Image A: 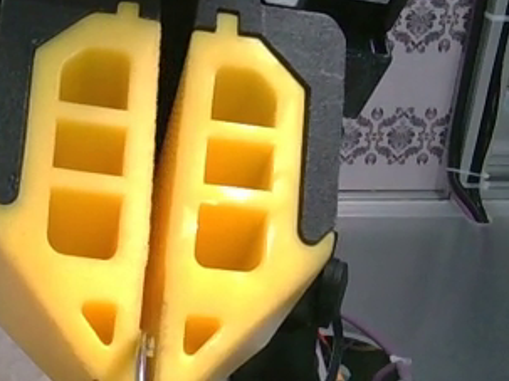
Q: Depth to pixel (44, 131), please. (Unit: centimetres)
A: about 9.8 cm
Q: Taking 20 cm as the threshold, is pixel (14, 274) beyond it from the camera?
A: no
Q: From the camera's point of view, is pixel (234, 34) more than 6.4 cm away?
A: yes
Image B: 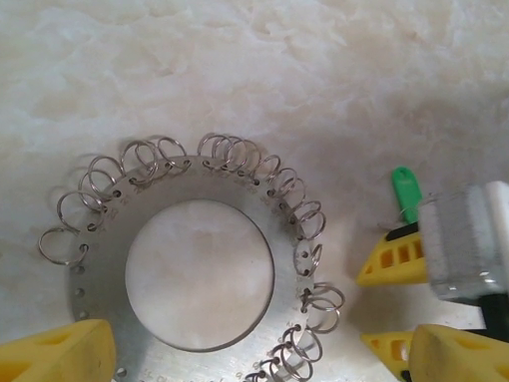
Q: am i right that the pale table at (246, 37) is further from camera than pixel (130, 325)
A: yes
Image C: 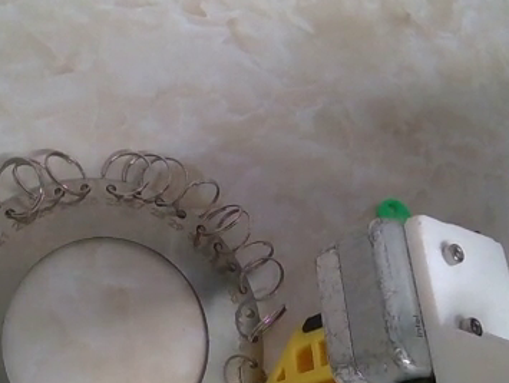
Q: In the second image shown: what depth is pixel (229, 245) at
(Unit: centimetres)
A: about 23.4 cm
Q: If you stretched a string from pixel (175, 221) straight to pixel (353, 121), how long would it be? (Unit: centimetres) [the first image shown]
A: about 69.4 cm
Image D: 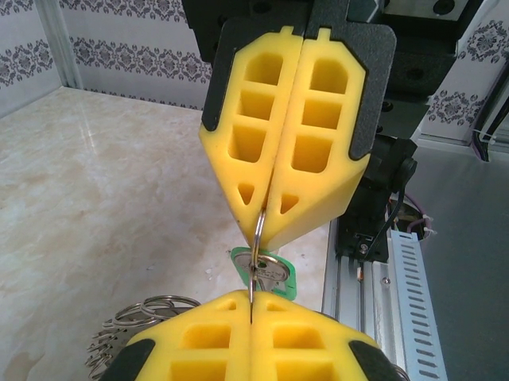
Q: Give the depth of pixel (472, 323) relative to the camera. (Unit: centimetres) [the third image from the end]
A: about 28.4 cm
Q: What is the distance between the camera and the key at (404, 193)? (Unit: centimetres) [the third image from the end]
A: about 29.1 cm
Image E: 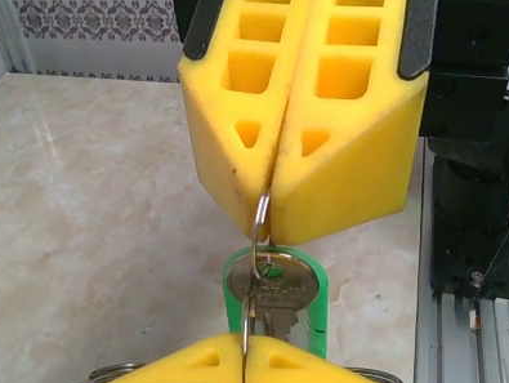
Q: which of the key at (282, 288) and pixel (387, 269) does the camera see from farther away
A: pixel (387, 269)
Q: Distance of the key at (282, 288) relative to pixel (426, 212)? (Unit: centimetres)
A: about 45.1 cm
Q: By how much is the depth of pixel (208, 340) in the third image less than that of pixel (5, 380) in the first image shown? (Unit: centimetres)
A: 25.5 cm
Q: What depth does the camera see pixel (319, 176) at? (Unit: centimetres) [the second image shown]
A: about 27.2 cm
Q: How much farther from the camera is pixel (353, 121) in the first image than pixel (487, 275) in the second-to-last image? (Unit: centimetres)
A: 36.5 cm
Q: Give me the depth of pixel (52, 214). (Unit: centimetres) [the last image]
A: about 56.0 cm
